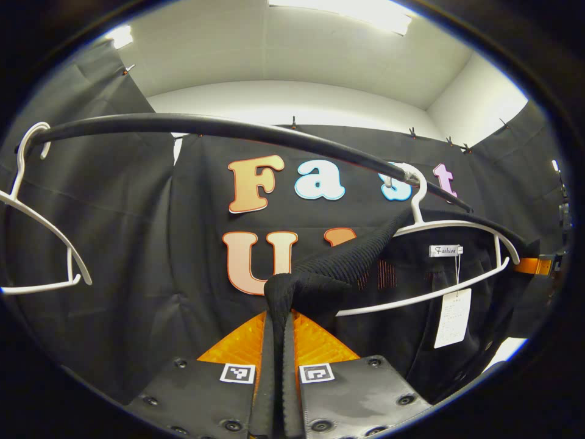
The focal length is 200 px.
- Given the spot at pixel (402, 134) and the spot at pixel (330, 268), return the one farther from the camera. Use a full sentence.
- Between the spot at pixel (330, 268) and the spot at pixel (402, 134), the one that lies farther from the camera is the spot at pixel (402, 134).
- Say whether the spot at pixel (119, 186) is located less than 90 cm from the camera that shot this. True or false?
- true
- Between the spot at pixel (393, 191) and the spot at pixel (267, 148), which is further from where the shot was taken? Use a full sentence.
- Between the spot at pixel (267, 148) and the spot at pixel (393, 191), the one lying at greater depth is the spot at pixel (267, 148).
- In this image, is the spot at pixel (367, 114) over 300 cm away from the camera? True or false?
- false
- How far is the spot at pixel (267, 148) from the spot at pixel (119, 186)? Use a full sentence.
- A string stretched from the spot at pixel (267, 148) to the spot at pixel (119, 186) would measure 74.6 cm.
